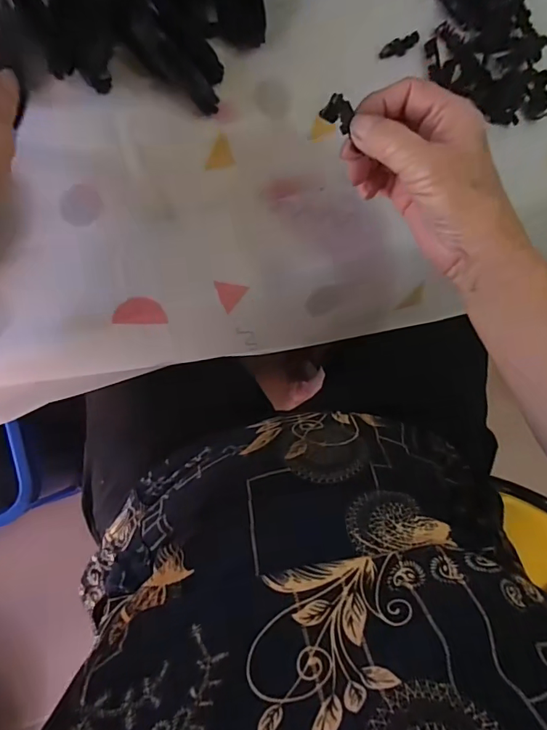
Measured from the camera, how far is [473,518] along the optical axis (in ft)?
1.074

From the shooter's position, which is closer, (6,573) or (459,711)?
(459,711)

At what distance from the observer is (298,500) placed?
1.009ft

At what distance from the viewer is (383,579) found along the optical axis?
9.75 inches

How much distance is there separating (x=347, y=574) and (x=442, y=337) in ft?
0.951

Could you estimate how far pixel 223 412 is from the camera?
54.4cm

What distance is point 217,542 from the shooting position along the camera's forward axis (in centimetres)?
28.9

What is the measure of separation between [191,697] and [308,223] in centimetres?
31.1

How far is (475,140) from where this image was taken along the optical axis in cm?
26.5

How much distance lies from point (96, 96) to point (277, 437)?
295 mm

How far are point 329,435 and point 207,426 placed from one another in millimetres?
227

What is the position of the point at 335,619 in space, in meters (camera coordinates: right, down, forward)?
(0.031, 0.128, 0.233)

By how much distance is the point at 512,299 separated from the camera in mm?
281

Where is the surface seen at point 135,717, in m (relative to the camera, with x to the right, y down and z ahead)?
(-0.061, 0.157, 0.206)

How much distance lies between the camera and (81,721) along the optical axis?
20.9cm

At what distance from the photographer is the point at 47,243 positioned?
0.339m

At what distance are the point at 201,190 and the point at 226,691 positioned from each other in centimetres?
32.1

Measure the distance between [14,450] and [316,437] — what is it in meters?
0.442

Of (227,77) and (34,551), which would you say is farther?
(34,551)

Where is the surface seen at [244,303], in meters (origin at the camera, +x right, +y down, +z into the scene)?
(-0.024, -0.050, 0.375)

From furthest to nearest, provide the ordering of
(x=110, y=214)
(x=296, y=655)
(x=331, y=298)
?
(x=331, y=298), (x=110, y=214), (x=296, y=655)

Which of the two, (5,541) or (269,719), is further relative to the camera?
(5,541)

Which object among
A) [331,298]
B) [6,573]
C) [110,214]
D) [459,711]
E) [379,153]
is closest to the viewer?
[459,711]
